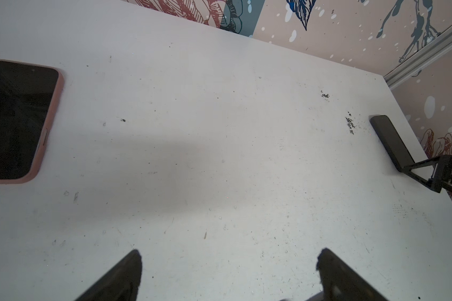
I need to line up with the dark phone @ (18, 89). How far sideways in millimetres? left: 257
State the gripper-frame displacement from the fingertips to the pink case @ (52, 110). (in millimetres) left: 223, up: 33, forward: 170
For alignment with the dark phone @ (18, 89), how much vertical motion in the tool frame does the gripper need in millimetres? up: 57
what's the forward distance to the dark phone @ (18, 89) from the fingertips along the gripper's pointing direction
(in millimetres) 173
